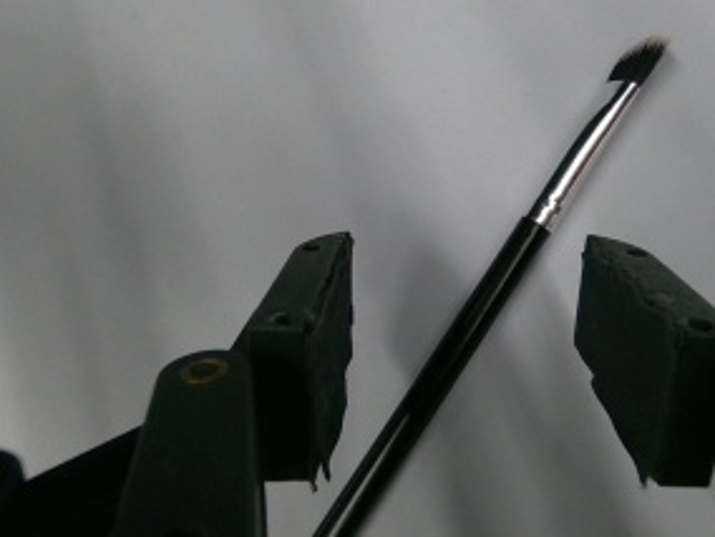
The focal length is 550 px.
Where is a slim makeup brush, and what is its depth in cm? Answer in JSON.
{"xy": [356, 502], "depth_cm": 12.0}
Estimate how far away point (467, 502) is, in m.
0.12
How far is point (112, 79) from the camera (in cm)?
16.1
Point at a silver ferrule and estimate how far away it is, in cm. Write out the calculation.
Pixel: (570, 175)
Edge pixels: (540, 222), (626, 82)
Span in the image = √((626 − 540)² + (222 − 82)²) = 164 px
Physical span ≈ 4.2 cm
Depth = focal length × physical span / span in the image = 550 × 4.2 / 164 = 14.1 cm
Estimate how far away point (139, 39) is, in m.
0.16
